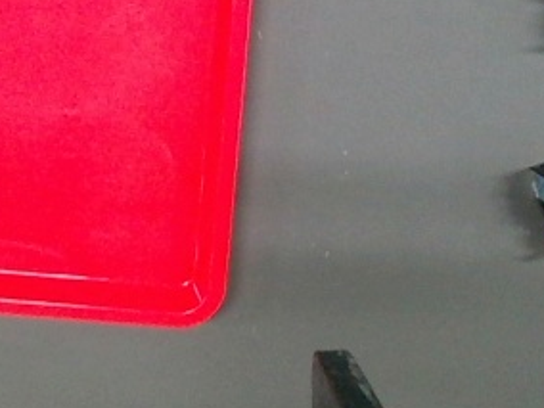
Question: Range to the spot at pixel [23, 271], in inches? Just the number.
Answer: 23.8

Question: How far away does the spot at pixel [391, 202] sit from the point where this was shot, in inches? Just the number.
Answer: 24.5

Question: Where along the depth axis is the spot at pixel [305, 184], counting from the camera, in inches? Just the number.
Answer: 24.0

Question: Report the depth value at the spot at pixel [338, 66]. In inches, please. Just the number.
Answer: 22.9

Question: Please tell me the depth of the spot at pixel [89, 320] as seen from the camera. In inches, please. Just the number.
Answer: 23.7

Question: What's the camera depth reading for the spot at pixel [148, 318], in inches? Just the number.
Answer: 23.9

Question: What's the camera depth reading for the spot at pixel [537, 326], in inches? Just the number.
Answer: 26.5

